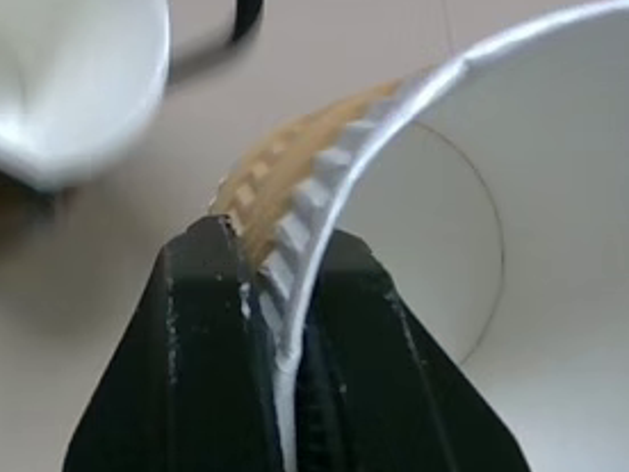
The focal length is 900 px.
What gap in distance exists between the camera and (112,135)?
0.720ft

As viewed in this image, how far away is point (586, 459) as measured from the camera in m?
0.15

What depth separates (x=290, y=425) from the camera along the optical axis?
7.0 cm

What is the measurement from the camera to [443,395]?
0.229 feet

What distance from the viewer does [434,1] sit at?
16.66 inches

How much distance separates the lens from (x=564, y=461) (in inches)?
5.86

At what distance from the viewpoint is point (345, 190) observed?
0.07 meters

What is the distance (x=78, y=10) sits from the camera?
23.1 cm

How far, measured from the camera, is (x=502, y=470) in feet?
0.22
